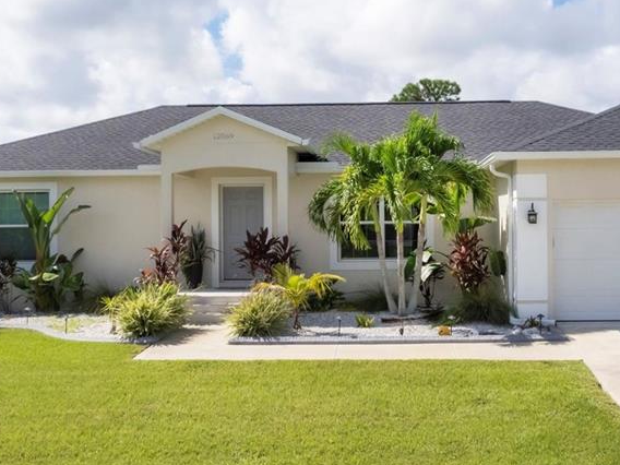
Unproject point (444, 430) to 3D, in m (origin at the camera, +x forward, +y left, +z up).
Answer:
(6.09, -1.35, -1.98)

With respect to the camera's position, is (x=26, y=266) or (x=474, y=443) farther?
(x=26, y=266)

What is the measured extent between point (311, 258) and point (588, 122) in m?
6.78

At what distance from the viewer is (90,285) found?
15.2 m

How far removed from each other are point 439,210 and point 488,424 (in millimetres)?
5519

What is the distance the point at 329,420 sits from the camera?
21.4 feet

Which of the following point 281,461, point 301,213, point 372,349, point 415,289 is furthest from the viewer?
point 301,213

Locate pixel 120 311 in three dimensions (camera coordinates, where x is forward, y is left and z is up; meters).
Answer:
(11.28, 3.32, -1.39)

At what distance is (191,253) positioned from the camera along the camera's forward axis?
14578 millimetres

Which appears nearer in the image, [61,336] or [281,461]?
[281,461]

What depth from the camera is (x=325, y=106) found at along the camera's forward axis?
19.0m

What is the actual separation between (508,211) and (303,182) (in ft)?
16.0

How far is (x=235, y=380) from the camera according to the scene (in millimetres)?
8223

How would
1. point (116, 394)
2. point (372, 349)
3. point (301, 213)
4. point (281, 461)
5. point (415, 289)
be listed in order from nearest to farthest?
point (281, 461)
point (116, 394)
point (372, 349)
point (415, 289)
point (301, 213)

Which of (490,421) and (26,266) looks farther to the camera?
(26,266)

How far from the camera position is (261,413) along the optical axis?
688cm

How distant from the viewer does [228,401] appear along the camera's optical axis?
24.2 feet

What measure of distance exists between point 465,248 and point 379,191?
2.39 m

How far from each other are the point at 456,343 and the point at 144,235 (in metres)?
8.39

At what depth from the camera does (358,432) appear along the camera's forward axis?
241 inches

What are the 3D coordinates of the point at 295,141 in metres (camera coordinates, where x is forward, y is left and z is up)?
(13.42, 0.30, 2.00)

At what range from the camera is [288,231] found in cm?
1397

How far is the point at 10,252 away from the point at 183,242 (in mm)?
4639
